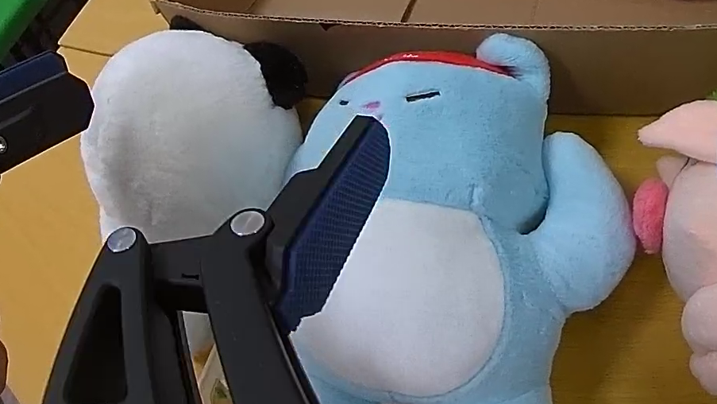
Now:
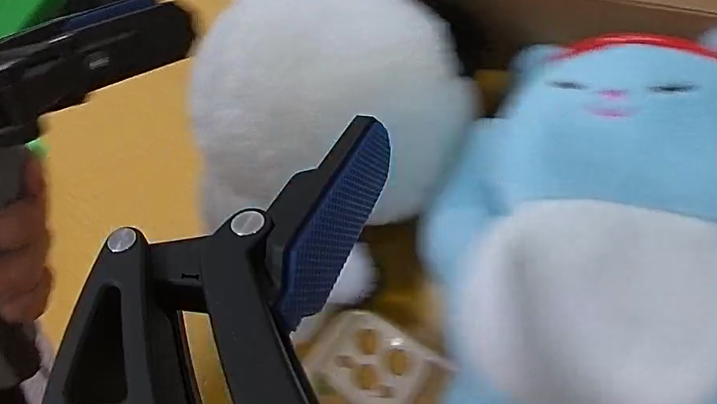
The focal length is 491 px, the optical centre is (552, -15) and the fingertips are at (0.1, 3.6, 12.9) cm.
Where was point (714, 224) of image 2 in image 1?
[470, 213]
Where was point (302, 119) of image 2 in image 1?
[160, 161]
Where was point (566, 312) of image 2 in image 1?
[352, 295]
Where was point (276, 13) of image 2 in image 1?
[134, 72]
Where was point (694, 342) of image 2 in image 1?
[460, 318]
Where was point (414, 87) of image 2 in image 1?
[239, 120]
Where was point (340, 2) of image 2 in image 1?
[180, 56]
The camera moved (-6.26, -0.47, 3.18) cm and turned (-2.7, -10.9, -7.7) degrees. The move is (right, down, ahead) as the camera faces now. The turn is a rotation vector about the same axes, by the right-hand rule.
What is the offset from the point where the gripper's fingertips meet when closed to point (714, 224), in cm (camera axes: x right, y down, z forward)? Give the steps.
Same point in image 1: (470, 213)
Lens distortion: too large to triangulate
Depth by eye ≈ 14.1 cm
Right of the camera ≈ 5.3 cm
Down from the camera ≈ 7.9 cm
Offset = (right, down, depth) − fingertips = (5.3, 7.9, 14.1) − (0.1, 3.6, 12.9) = (5.2, 4.3, 1.2) cm
Would the fingertips close on that exact spot? no
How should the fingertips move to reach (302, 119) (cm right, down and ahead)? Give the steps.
Same point in image 1: (160, 161)
Lens distortion: too large to triangulate
Depth by eye ≈ 17.0 cm
Right of the camera ≈ -9.9 cm
Down from the camera ≈ 5.3 cm
Offset = (right, down, depth) − fingertips = (-9.9, 5.3, 17.0) − (0.1, 3.6, 12.9) = (-10.0, 1.7, 4.1) cm
Would the fingertips close on that exact spot? no
